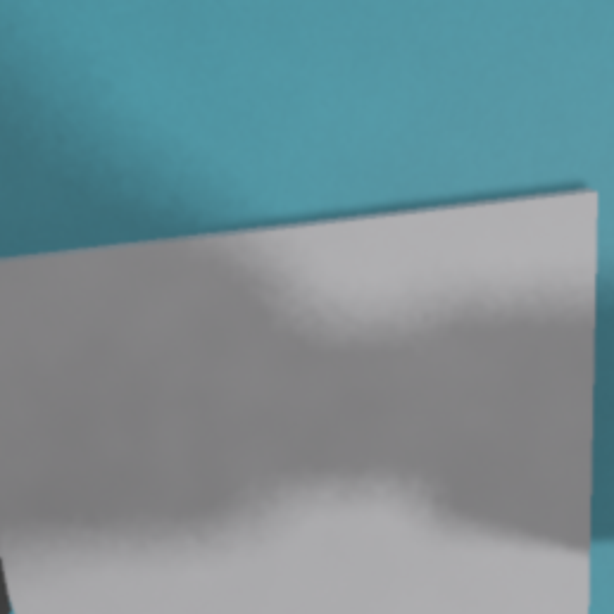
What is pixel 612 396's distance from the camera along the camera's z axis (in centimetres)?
9.2

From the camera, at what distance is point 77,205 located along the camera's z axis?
0.083 m

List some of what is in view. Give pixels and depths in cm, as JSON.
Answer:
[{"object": "tile", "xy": [289, 474], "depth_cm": 9.2}]

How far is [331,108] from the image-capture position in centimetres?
8.0

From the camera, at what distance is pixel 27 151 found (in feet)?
0.264

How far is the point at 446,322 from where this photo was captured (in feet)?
0.281

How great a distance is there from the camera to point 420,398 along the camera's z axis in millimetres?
89
